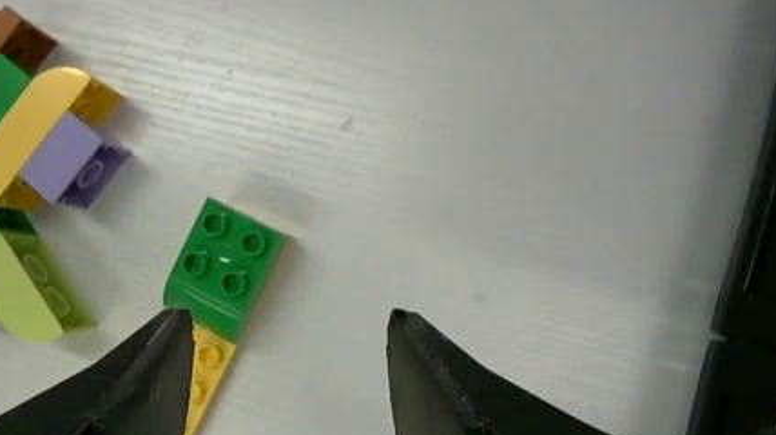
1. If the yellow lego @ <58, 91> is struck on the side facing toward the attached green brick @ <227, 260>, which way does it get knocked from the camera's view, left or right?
Left
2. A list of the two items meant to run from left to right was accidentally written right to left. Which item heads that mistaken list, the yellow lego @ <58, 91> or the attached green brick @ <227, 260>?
The attached green brick
